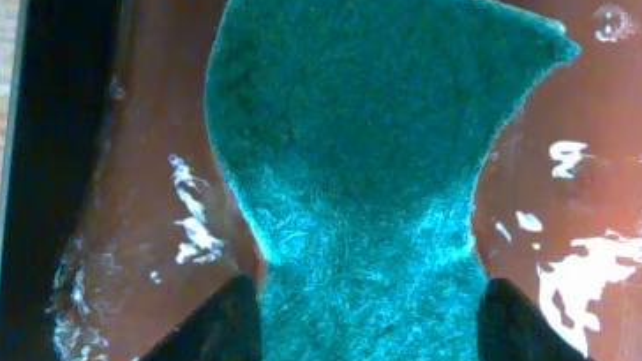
Question: What's the straight-line gap from fingertip to the green sponge near (x=378, y=67) (mm)? Leave out the unit.
Answer: 41

